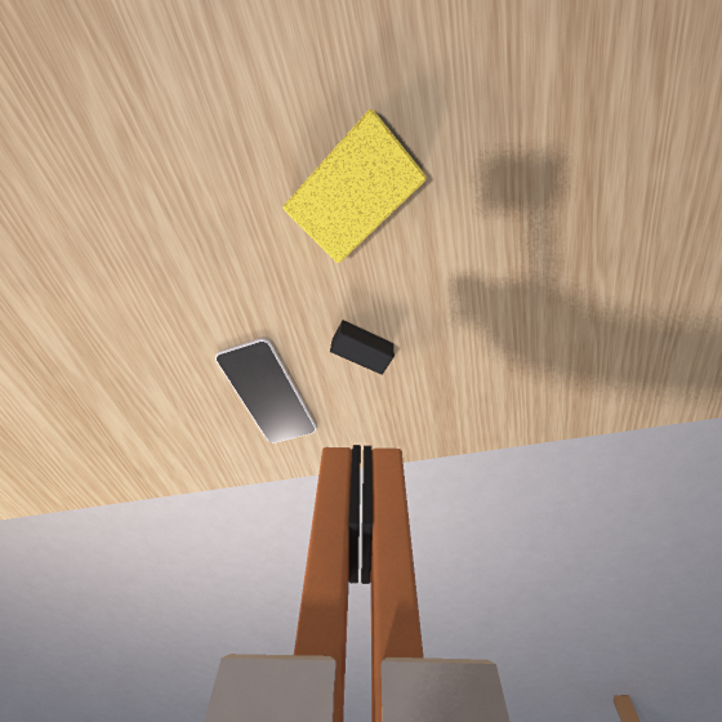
depth of the spot at pixel (420, 487)
Tell me briefly. It's 1592 millimeters away.
Give the depth of the block seen at (362, 347) relative to the camera. Tell me briefly. 410 millimeters from the camera.
I need the depth offset of the spot at pixel (601, 533) relative to the spot at pixel (690, 107), please. Tell me briefly. The spot at pixel (601, 533) is farther by 1392 millimeters.
The sponge seen at (355, 187) and the phone seen at (266, 390): which one is nearer to the camera? Tell me briefly. That would be the sponge.
The spot at pixel (249, 350): more than 580 millimeters from the lens or not? No.
Need the farther of the spot at pixel (356, 641) and the spot at pixel (678, 231) from the camera. Tell me briefly. Looks like the spot at pixel (356, 641).
Given 700 millimeters, is the spot at pixel (703, 512) nearer the camera than that? No.
